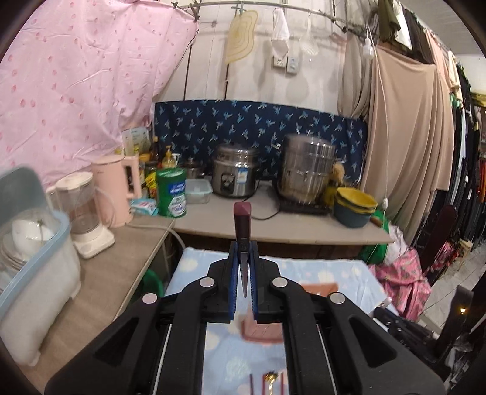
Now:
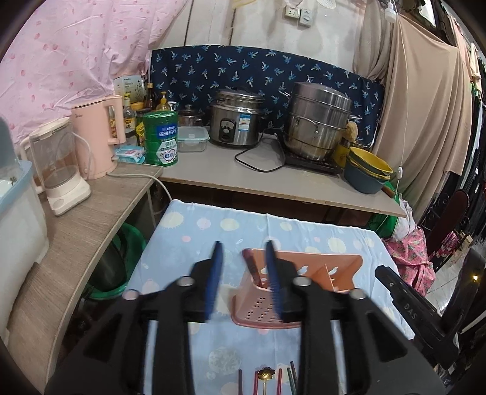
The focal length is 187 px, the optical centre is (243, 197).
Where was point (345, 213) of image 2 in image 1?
[337, 248]
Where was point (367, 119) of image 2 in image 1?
[353, 158]
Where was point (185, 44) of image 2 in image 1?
[185, 97]
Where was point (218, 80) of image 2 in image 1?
[217, 133]
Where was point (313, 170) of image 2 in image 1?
[305, 213]
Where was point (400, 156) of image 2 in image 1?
[384, 188]
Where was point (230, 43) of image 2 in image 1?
[225, 96]
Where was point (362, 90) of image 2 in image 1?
[346, 130]
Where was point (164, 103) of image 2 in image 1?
[169, 156]
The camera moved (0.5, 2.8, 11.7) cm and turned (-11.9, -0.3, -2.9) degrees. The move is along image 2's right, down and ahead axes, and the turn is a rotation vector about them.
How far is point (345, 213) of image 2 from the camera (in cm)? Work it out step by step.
Same point in image 1: (337, 248)
Lens distortion: too large to triangulate
Depth by eye: about 77.5 cm
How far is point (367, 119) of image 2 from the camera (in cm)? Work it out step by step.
Same point in image 1: (353, 158)
Lens distortion: too large to triangulate
Depth by eye: about 85.6 cm
